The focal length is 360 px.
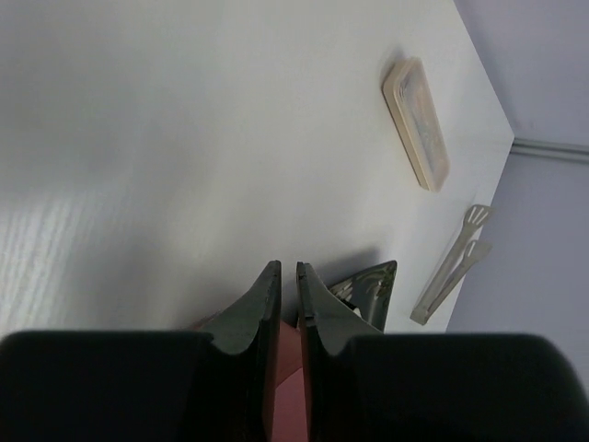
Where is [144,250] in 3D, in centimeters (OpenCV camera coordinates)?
(-9.9, 1.7, 23.4)

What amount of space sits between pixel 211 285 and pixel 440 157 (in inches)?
13.85

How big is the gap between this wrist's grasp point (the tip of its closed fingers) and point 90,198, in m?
0.13

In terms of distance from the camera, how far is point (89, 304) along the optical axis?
0.713ft

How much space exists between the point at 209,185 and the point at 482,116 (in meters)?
0.55

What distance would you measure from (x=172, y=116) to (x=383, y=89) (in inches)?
9.40

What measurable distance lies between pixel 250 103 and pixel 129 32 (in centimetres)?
9.1

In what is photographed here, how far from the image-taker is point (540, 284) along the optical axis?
794 millimetres

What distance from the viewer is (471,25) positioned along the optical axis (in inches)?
18.92

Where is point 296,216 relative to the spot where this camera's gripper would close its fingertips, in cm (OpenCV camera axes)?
(0.3, -2.6, 18.4)

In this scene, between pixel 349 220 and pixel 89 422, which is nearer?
pixel 89 422

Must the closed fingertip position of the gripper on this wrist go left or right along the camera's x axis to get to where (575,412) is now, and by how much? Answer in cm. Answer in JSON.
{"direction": "right", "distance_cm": 2.5}

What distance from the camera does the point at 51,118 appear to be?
7.00 inches

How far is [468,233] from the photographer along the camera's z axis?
0.69m

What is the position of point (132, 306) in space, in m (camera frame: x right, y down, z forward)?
(-0.109, 0.055, 0.239)

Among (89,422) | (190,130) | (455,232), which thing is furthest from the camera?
(455,232)

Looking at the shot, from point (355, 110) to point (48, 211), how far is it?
27.4 centimetres

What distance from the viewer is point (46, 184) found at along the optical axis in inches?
7.24

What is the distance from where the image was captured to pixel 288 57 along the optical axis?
0.906ft

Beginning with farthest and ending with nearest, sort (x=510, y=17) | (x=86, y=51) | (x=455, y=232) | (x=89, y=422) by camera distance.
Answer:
(x=455, y=232)
(x=510, y=17)
(x=86, y=51)
(x=89, y=422)

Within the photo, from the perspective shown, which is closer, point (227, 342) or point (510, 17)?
point (227, 342)

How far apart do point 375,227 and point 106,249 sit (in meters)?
0.32

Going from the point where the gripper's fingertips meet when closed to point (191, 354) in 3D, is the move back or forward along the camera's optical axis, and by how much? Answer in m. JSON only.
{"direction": "back", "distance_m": 0.112}

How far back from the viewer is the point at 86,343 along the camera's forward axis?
3.3 centimetres

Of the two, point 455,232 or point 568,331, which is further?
point 568,331

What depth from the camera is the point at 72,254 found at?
0.663 feet

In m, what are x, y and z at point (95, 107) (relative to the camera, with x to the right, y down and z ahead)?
(-0.108, -0.063, 0.190)
